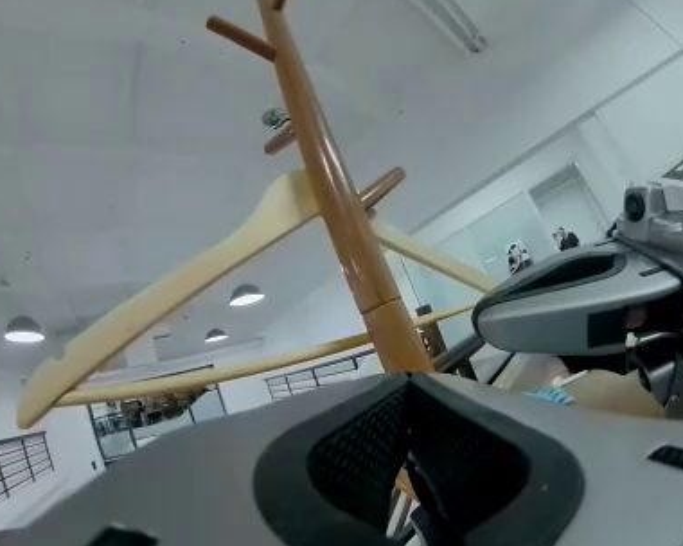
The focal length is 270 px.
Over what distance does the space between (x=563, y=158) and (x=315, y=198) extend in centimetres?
443.0

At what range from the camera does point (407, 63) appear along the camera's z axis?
7.530 ft

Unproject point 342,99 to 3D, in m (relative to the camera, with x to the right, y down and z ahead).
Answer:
(-0.061, -1.895, 2.652)

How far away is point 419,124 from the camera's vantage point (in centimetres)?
275.9

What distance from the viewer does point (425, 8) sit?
1.59 metres

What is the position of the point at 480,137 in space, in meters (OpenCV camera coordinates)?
(1.388, -1.395, 2.301)

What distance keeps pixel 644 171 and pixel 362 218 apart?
2.98 m

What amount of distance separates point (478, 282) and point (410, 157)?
10.050 feet

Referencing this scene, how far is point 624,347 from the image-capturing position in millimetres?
83

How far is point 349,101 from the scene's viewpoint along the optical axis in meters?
2.69

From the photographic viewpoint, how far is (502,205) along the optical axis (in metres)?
3.72

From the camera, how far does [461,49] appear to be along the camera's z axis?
2062mm

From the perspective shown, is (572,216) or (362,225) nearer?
(362,225)

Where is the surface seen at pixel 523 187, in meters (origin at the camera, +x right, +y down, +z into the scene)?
(2.802, -1.306, 3.438)

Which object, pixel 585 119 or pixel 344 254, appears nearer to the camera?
pixel 344 254

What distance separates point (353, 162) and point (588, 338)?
12.475 feet

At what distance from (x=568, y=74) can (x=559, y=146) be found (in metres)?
1.69

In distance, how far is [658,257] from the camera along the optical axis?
8.1 centimetres

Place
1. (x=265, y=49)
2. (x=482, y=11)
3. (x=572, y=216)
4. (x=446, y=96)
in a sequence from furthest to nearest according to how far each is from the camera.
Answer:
(x=572, y=216), (x=446, y=96), (x=482, y=11), (x=265, y=49)

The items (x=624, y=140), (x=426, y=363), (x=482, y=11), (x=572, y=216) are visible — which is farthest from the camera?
(x=572, y=216)

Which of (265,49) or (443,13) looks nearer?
(265,49)

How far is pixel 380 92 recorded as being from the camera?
2626mm

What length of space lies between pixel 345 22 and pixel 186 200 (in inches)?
110.75
